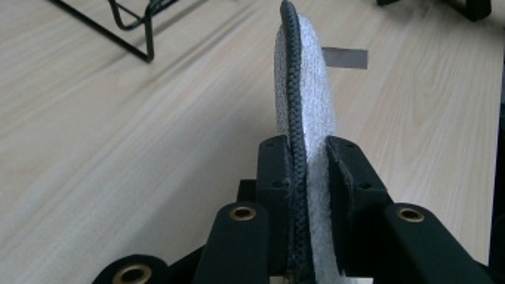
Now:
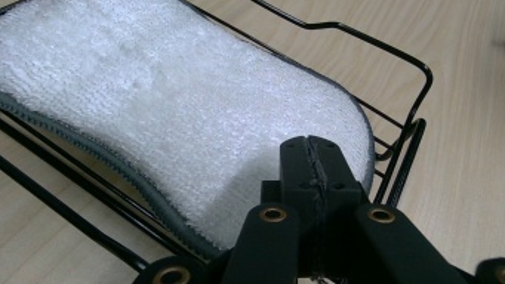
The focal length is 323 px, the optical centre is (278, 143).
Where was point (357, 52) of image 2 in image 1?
out of view
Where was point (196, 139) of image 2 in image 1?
out of view
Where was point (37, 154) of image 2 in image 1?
out of view
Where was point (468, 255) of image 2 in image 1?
hidden
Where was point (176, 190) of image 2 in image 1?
out of view
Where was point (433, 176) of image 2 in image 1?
[277, 12]
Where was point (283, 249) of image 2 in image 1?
on the gripper
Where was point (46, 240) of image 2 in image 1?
out of view
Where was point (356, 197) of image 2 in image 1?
on the gripper
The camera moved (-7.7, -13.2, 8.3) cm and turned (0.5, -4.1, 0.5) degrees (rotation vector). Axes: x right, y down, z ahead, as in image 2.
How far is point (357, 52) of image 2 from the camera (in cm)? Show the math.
In image 1: out of view, so can't triangulate
Depth by eye ≈ 24.8 cm
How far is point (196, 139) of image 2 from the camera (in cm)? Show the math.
In image 1: out of view, so can't triangulate
Depth by eye ≈ 11.3 cm
